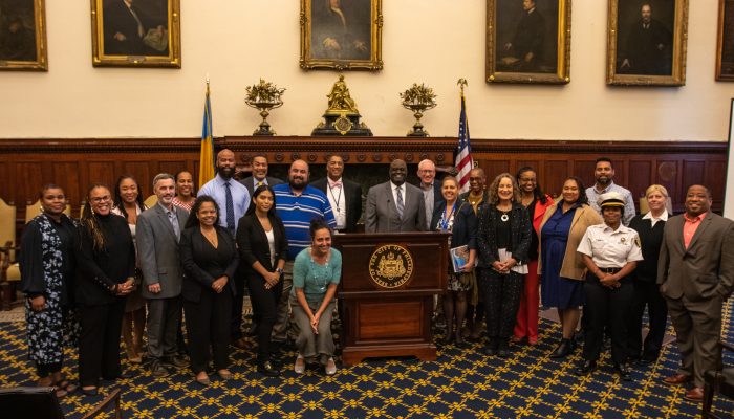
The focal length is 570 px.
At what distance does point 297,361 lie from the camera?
473cm

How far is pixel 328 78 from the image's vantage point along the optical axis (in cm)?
852

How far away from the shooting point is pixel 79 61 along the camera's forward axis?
8.05 meters

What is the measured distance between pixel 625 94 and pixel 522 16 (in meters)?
2.12

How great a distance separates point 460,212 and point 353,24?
4.37m

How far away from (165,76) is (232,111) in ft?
3.45

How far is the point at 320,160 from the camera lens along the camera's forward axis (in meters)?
8.03

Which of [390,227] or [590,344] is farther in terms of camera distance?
[390,227]

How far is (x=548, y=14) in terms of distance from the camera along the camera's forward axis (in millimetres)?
8742

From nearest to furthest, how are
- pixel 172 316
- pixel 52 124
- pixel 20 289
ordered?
pixel 20 289, pixel 172 316, pixel 52 124

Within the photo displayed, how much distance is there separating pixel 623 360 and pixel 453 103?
516 cm

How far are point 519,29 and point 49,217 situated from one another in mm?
7112

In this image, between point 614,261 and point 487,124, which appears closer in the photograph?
point 614,261

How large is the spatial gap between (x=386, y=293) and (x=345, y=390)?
0.89 m

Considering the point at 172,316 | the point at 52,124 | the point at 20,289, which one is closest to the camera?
the point at 20,289

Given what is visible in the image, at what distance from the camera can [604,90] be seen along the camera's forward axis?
9.06 meters

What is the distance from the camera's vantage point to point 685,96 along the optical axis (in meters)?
9.21

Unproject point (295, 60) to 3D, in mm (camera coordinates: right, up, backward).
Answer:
(-1065, 2215, -8453)

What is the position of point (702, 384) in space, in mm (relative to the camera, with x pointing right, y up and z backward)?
(2448, -1284, -4168)

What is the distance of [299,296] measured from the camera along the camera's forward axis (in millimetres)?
4602

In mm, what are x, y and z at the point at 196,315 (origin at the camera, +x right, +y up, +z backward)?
(-1341, -838, -4488)

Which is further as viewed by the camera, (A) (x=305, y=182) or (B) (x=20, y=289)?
(A) (x=305, y=182)

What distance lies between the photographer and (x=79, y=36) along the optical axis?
8.02 metres
